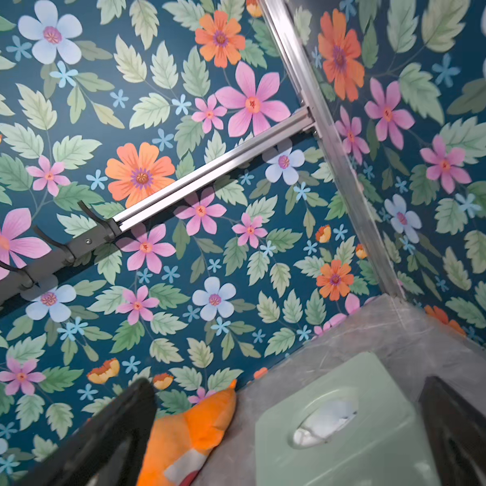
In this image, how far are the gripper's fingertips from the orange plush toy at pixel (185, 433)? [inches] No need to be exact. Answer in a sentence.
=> The orange plush toy at pixel (185, 433) is 17 inches away.
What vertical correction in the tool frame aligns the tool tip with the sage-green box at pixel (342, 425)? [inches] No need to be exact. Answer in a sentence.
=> Jog 8 inches down.
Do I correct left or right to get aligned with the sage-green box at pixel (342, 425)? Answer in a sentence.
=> The answer is right.
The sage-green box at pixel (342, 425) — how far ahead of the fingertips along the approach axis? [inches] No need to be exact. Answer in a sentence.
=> I'd say 4 inches.
